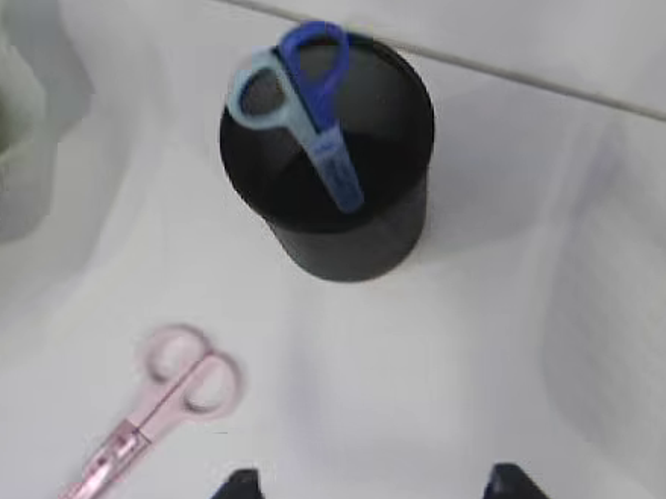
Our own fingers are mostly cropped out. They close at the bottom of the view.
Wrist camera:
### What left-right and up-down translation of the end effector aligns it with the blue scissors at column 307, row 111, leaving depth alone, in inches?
0.8 in left / 1.2 in up

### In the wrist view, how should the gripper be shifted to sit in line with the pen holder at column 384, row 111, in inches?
0.4 in right / 1.0 in up

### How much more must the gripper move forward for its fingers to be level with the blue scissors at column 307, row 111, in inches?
8.3 in

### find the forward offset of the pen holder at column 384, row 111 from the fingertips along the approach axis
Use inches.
9.5 in

